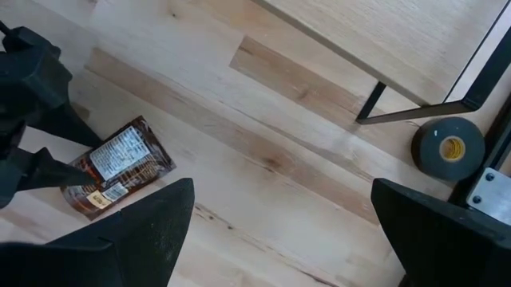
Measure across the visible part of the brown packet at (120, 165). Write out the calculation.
Physical size ≈ 12.9 cm
Edges: (68, 201), (158, 141)
Size in pixels = √((158 - 68)² + (201 - 141)²) = 108 px
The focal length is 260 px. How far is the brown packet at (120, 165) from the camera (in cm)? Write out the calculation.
Distance from the camera = focal length × physical size / size in pixels = 260 × 12.9 / 108 = 31.1 cm
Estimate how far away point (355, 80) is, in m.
0.324
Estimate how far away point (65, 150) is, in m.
0.326
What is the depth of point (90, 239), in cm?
5.8
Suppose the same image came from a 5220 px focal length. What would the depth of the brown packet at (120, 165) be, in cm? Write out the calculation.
Distance from the camera = focal length × physical size / size in pixels = 5220 × 12.9 / 108 = 623.5 cm
